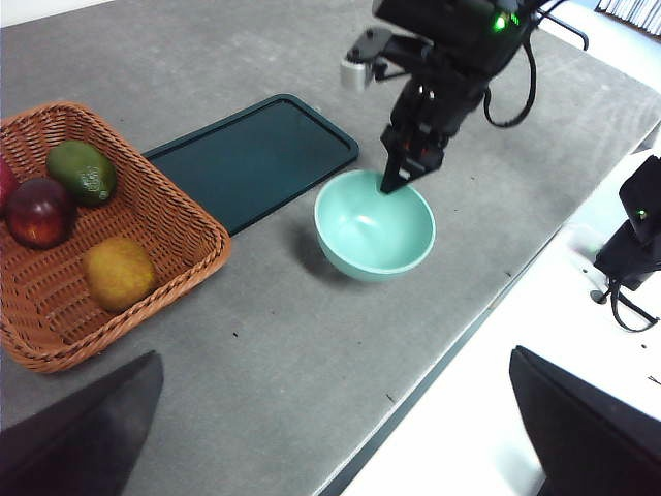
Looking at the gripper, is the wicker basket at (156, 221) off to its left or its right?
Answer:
I'm going with left.
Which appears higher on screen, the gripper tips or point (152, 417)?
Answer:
The gripper tips are higher in the image.
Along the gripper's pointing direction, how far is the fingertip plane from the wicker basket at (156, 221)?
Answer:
Around 364 mm forward.
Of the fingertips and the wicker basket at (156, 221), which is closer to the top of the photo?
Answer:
The wicker basket at (156, 221) is closer to the top edge than the fingertips.
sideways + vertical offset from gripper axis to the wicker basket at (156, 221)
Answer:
Shift 191 mm left and 75 mm down.
